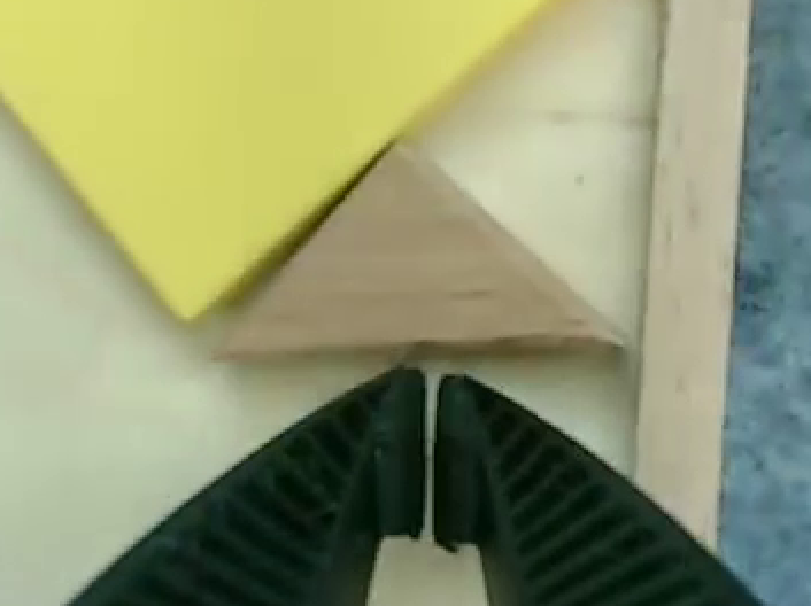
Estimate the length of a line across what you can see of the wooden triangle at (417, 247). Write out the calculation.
Physical size ≈ 2.3 cm
Edge pixels: (415, 154), (420, 347)
Size in pixels = √((420 - 415)² + (347 - 154)²) = 193 px
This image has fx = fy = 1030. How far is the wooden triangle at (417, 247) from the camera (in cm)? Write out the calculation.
Distance = focal length × physical size / size in pixels = 1030 × 2.3 / 193 = 12.3 cm
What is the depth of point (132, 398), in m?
0.130
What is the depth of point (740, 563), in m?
0.120
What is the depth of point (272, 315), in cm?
12.5
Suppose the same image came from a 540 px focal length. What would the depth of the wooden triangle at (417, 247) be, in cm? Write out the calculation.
Distance = focal length × physical size / size in pixels = 540 × 2.3 / 193 = 6.4 cm
